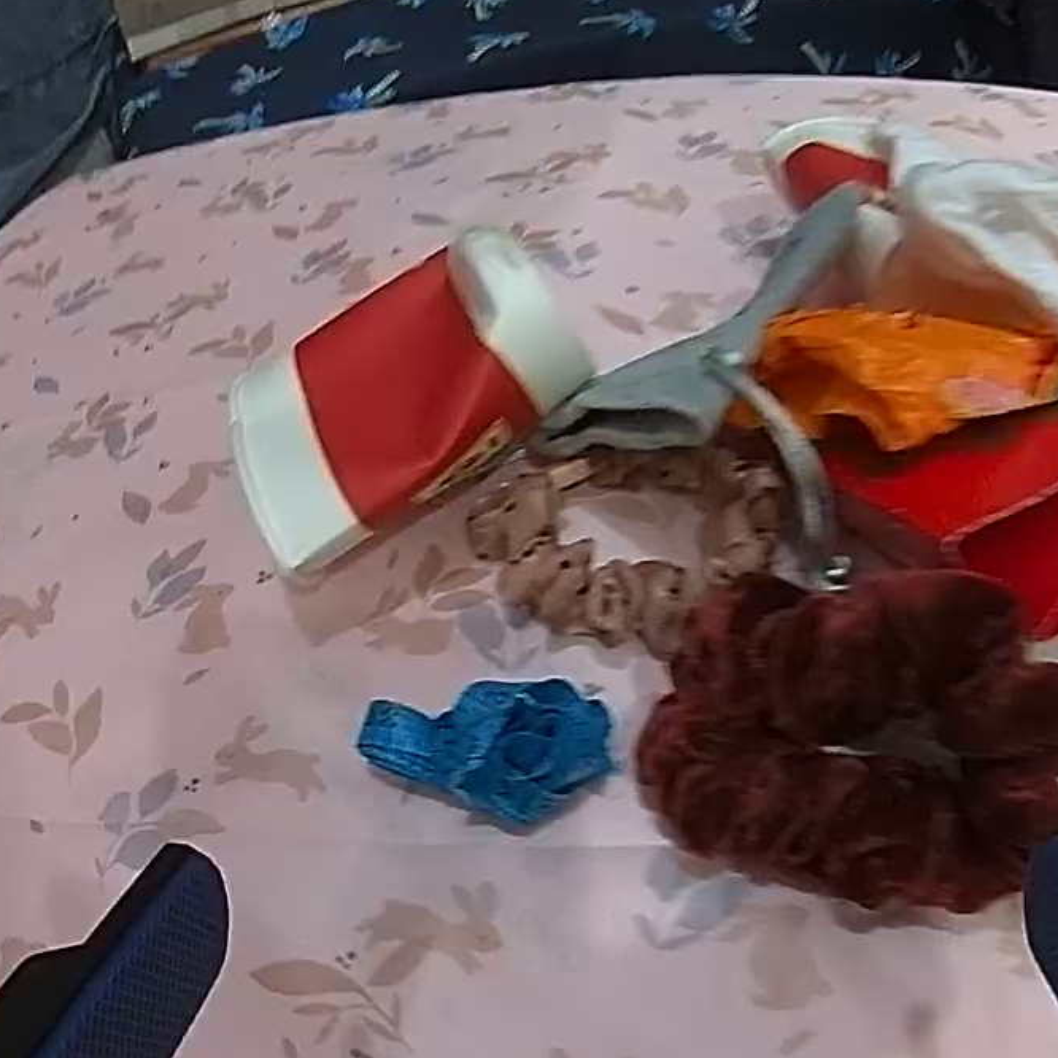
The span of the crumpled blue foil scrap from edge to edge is 1.1 in.
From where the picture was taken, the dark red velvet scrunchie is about 7.1 in away.
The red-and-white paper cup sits 8.7 in from the camera.
